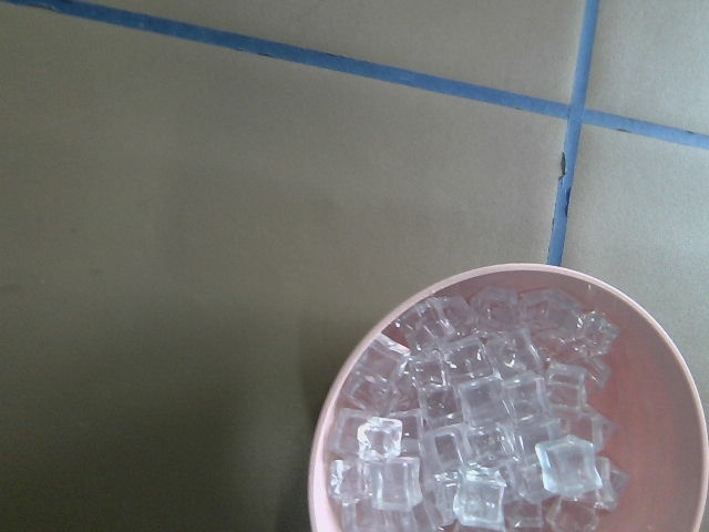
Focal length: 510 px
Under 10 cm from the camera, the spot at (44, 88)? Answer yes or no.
no
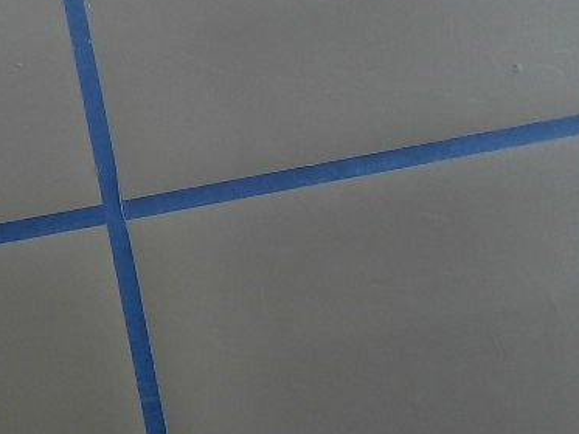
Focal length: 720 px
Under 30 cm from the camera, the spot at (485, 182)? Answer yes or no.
no
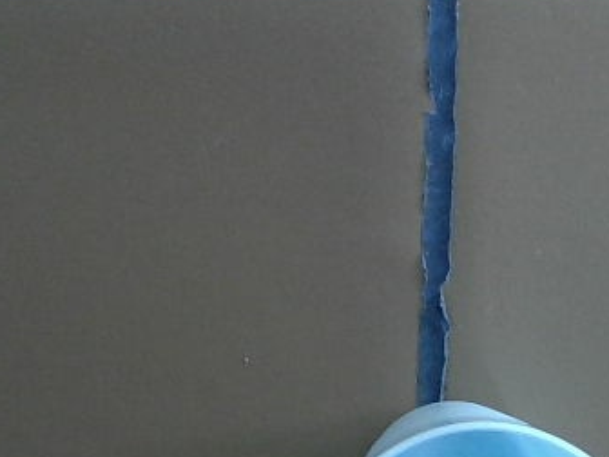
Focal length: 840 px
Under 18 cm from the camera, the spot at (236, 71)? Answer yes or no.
no
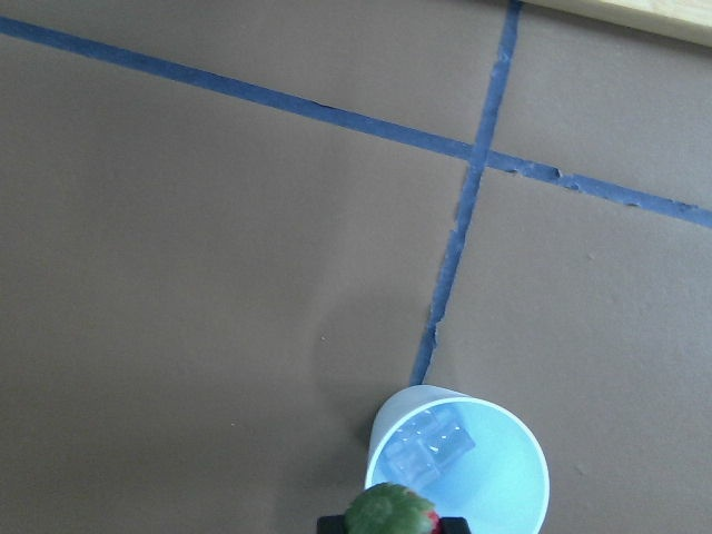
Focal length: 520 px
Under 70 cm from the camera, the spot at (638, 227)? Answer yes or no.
yes
